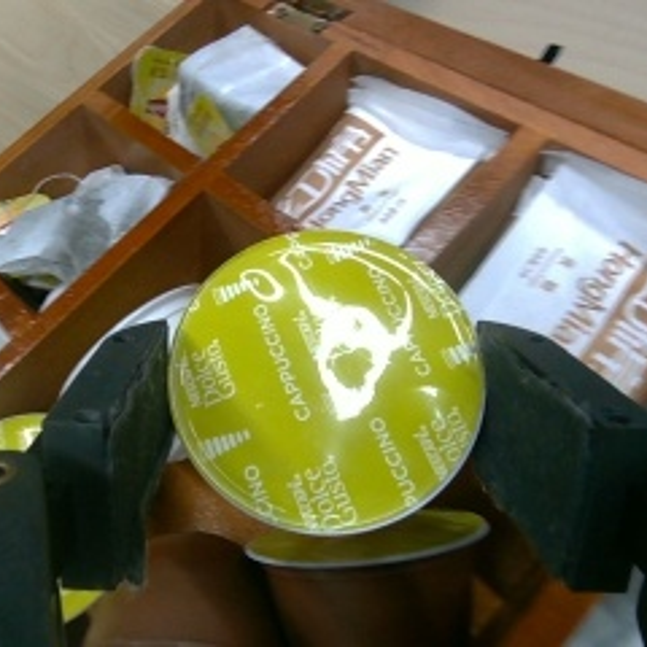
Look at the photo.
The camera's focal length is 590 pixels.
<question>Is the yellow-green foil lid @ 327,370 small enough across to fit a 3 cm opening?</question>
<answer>no</answer>
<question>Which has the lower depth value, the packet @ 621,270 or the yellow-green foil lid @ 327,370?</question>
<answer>the yellow-green foil lid</answer>
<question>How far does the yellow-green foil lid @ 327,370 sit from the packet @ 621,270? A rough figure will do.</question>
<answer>9 cm</answer>
